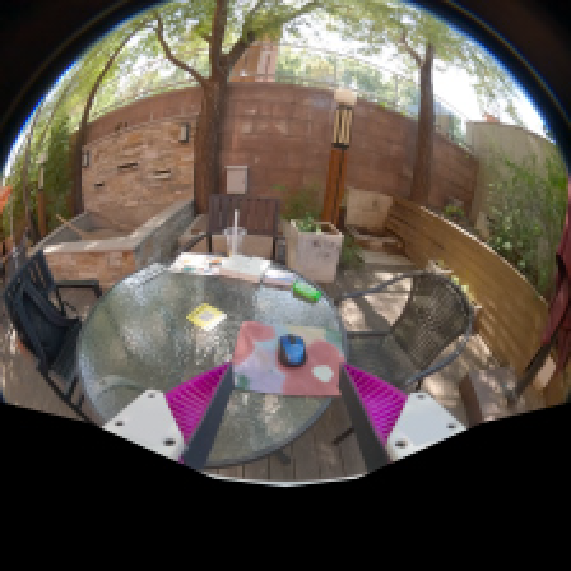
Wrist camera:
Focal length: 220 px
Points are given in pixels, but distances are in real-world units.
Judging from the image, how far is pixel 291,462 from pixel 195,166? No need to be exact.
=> 3.5 m
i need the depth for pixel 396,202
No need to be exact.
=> 3.2 m
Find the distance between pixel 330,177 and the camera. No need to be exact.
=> 2.2 m
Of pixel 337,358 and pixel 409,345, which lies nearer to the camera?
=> pixel 337,358
